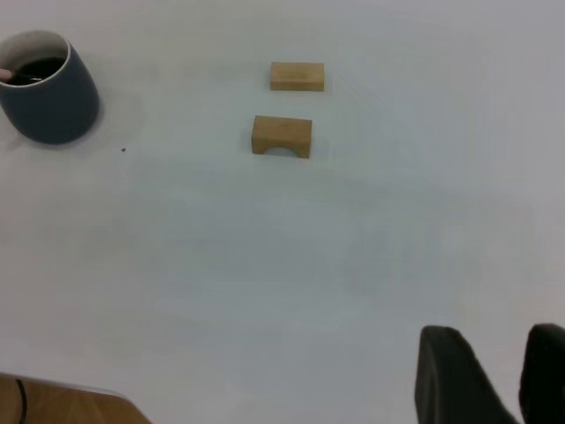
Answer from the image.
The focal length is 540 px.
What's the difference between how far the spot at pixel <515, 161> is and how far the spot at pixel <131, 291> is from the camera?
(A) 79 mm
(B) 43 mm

(A)

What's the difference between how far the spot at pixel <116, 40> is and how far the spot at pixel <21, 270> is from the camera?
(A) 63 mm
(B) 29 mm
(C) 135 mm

(C)

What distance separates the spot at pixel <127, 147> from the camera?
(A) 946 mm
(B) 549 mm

(B)

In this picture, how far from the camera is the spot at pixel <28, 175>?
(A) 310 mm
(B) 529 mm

(B)

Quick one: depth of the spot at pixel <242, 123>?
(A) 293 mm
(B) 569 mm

(B)

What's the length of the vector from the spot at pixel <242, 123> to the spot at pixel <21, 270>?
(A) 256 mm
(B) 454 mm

(A)

